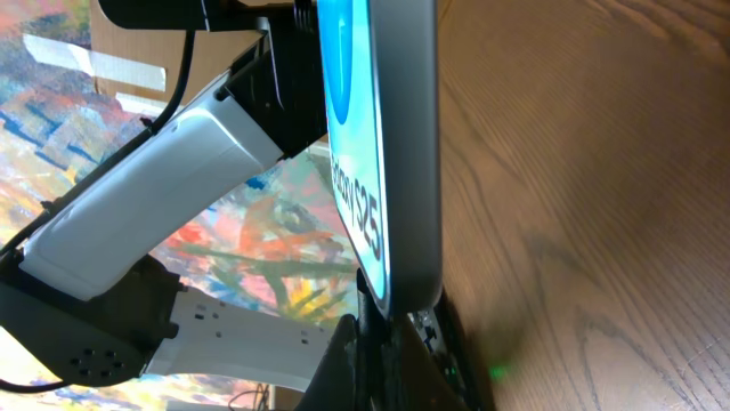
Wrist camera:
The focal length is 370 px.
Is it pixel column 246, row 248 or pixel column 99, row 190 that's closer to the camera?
Pixel column 99, row 190
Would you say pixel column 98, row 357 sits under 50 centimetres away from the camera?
Yes
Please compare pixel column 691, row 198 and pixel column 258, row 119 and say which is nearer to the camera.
Pixel column 258, row 119
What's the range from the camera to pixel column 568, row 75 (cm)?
40.2 centimetres
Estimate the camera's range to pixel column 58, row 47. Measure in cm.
67.6 centimetres
